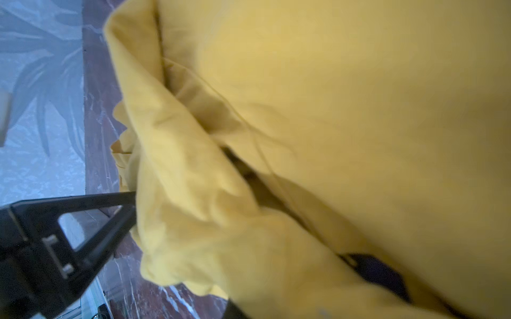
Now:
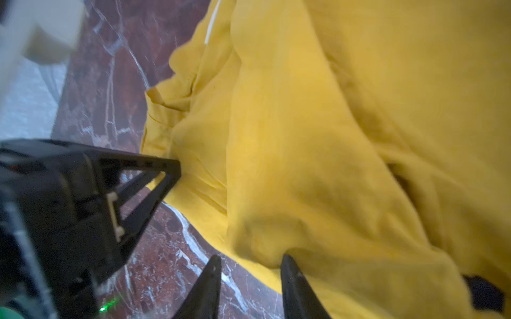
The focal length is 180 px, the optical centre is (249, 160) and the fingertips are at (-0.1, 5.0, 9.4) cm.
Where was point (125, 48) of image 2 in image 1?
[106, 116]
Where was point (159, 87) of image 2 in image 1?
[120, 139]
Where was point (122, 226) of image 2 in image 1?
[70, 264]
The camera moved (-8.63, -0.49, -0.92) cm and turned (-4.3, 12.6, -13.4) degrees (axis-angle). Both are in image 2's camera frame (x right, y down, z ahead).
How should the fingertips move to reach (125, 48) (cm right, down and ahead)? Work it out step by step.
Same point in image 1: (106, 116)
Lens distortion: small
With the camera's turn undone = (106, 116) rotated by (4.3, -12.6, 13.4) degrees = (41, 42)
Parallax in x = 41 - 125 = -84 px
Pixels from centre = 41 - 249 = -208 px
Depth = (focal length * move right - pixels from centre * move ahead) / parallax = (180 * (-8.63) - (-208) * (-0.92)) / (-84) = (-1553.4 - 191.36) / (-84) = -1744.76 / (-84) = 20.8 cm
Right of the camera: about -14.3 cm
Down from the camera: about -12.2 cm
Offset = (right, down, depth) - fingertips = (-14.3, -12.2, 20.8) - (-0.1, 5.0, 9.4) = (-14.2, -17.2, 11.4) cm
Between the fingers? no
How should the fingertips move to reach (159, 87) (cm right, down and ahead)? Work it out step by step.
Same point in image 1: (120, 139)
Lens distortion: small
With the camera's turn undone = (120, 139) rotated by (4.3, -12.6, 13.4) degrees = (57, 77)
Parallax in x = 57 - 159 = -102 px
Pixels from centre = 57 - 249 = -192 px
Depth = (focal length * move right - pixels from centre * move ahead) / parallax = (180 * (-8.63) - (-192) * (-0.92)) / (-102) = (-1553.4 - 176.64) / (-102) = -1730.04 / (-102) = 17.0 cm
Right of the camera: about -8.5 cm
Down from the camera: about -6.5 cm
Offset = (right, down, depth) - fingertips = (-8.5, -6.5, 17.0) - (-0.1, 5.0, 9.4) = (-8.4, -11.5, 7.6) cm
Between the fingers? no
